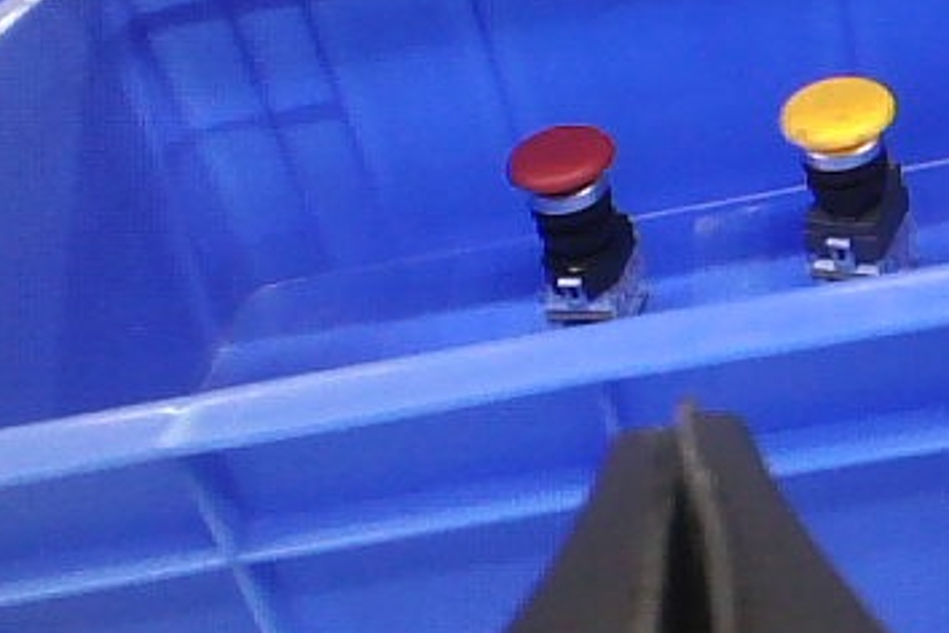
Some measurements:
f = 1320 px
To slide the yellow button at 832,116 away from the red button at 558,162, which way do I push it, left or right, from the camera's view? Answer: Right
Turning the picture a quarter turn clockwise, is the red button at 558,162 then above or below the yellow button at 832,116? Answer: Above
